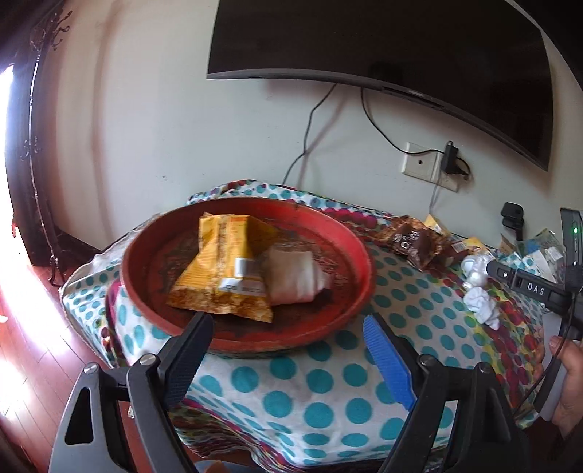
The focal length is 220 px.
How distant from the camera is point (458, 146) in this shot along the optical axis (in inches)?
16.09

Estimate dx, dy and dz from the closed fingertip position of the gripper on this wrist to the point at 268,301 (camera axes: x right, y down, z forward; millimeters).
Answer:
(-19, 16, 90)

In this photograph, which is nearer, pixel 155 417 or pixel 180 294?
pixel 155 417

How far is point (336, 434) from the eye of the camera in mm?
135

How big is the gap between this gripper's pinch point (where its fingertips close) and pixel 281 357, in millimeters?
83

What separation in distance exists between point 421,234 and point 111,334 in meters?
0.504

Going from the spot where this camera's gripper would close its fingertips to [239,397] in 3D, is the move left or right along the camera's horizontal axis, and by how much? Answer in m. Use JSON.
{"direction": "left", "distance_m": 0.039}

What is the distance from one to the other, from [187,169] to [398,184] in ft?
2.068

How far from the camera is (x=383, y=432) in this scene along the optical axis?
0.127 m

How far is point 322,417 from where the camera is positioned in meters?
0.141

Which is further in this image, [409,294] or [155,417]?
[409,294]

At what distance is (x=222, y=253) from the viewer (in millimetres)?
224

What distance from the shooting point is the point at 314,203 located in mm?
496

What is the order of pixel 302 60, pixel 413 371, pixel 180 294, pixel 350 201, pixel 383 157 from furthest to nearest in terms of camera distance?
pixel 350 201 > pixel 383 157 > pixel 302 60 > pixel 180 294 > pixel 413 371

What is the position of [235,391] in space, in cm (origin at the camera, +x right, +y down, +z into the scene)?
(-4.3, 11.5, 15.4)

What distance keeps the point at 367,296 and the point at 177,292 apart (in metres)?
0.198

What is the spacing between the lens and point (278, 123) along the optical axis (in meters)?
0.514

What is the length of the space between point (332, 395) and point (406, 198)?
20.76 inches

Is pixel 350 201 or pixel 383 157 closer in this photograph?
pixel 383 157

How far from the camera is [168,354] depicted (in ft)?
0.233

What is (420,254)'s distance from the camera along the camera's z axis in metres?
0.315

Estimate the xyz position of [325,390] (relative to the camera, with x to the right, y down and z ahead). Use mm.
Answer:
(31, 117, 160)

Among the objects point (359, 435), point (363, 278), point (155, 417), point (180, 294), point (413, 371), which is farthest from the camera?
point (363, 278)

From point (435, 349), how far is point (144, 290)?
0.342m

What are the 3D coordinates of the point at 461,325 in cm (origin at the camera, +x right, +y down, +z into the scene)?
(23.9, 10.2, 22.6)

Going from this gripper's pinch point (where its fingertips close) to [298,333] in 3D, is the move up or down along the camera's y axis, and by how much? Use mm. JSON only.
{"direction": "down", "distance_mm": 46}

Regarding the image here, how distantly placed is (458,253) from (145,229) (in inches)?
20.97
